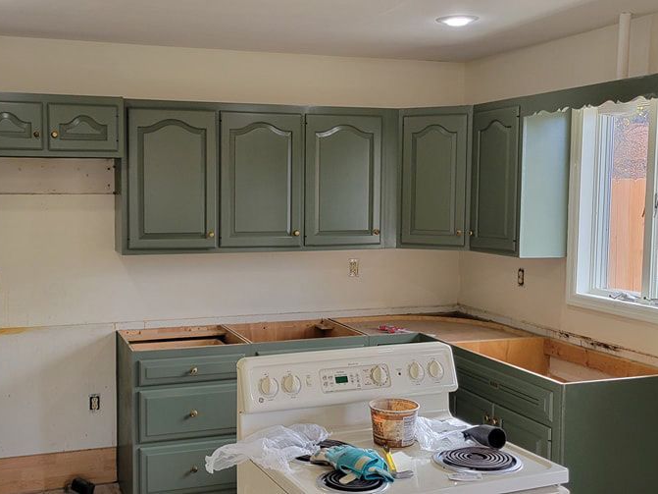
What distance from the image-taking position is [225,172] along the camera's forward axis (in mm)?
4132

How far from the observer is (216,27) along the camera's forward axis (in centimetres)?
380

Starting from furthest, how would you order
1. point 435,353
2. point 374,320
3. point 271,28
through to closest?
point 374,320 → point 271,28 → point 435,353

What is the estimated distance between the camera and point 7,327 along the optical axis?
13.4 feet

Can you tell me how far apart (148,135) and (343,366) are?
1920mm

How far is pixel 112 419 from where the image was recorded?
4322 millimetres

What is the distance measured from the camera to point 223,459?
236 cm

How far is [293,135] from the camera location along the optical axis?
425 centimetres

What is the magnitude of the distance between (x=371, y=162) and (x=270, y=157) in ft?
1.92

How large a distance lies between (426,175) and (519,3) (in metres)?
1.25

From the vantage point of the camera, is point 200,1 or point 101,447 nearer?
point 200,1

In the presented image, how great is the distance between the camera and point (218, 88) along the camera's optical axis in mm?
4421

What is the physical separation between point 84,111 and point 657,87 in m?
2.56

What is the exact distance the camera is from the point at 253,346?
4004 millimetres

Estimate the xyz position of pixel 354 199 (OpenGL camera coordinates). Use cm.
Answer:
(14, 26, -441)

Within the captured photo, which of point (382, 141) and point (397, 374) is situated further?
point (382, 141)

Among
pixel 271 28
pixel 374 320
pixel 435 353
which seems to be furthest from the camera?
pixel 374 320

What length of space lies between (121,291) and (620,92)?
2676mm

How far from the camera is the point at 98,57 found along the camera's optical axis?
416 cm

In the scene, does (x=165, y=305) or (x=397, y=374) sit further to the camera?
(x=165, y=305)

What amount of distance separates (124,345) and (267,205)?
105 cm

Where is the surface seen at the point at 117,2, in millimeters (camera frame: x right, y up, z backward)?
(-889, 1025, -3279)

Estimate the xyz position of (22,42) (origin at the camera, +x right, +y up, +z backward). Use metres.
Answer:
(-1.58, 1.05, -4.00)
